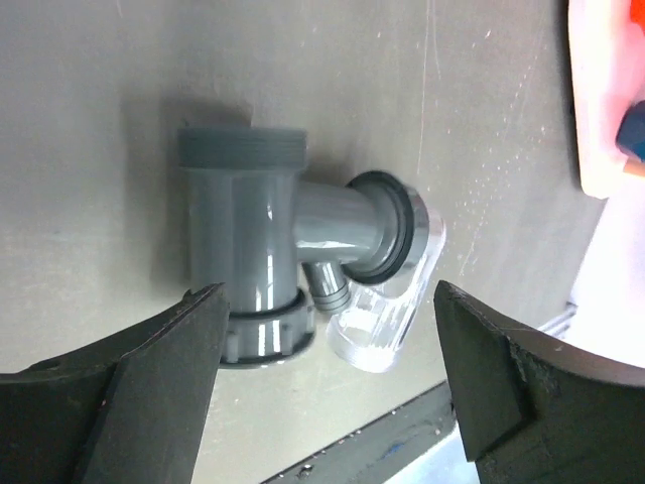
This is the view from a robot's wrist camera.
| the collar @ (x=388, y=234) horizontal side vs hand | right |
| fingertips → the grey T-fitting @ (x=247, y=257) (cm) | 4 |
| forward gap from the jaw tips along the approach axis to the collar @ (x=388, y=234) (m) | 0.06 |
